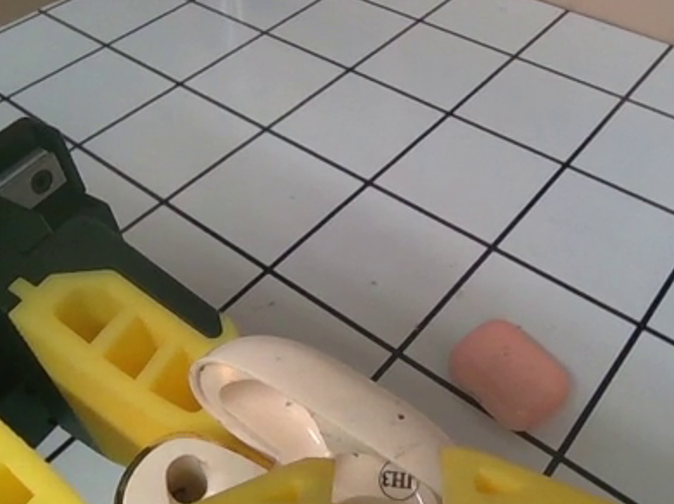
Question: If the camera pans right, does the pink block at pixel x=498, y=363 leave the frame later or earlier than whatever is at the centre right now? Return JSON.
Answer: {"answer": "later"}

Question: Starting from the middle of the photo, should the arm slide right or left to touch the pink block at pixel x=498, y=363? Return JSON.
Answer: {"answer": "right"}

